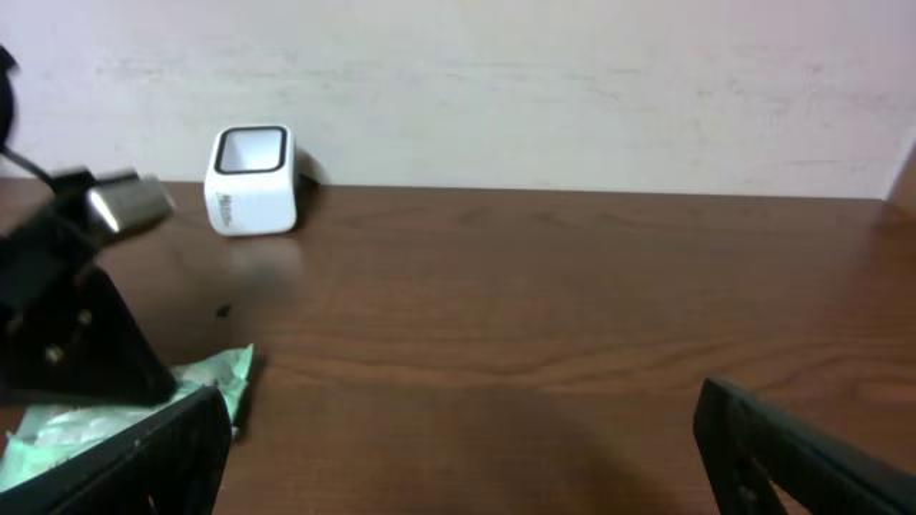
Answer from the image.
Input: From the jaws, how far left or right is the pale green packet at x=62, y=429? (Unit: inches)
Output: 8.7 in left
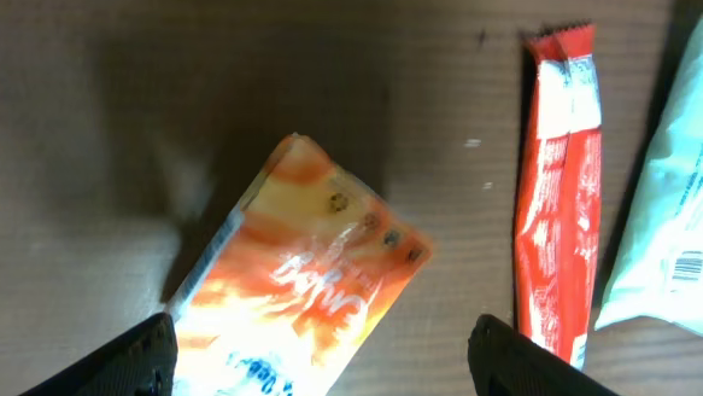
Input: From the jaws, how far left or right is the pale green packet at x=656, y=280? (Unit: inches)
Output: 5.4 in right
